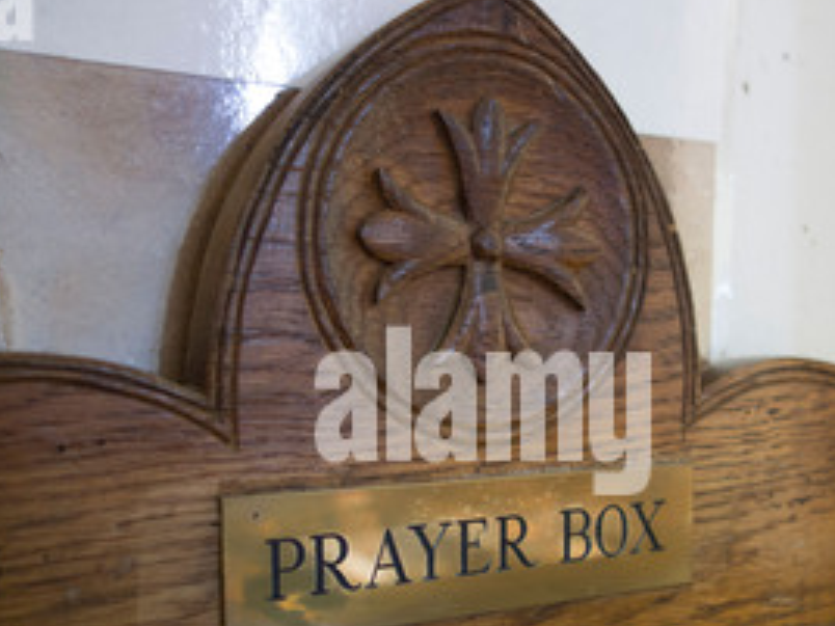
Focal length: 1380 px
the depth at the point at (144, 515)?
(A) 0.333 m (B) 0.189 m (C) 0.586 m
(A)
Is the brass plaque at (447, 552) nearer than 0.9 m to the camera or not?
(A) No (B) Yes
(B)
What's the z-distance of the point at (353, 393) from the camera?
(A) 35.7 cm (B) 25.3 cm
(A)
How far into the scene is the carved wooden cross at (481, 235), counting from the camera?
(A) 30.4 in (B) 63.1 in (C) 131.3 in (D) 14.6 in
(D)
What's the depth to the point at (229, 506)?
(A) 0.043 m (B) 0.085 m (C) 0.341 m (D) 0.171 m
(C)
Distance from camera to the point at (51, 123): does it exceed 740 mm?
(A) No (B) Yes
(A)
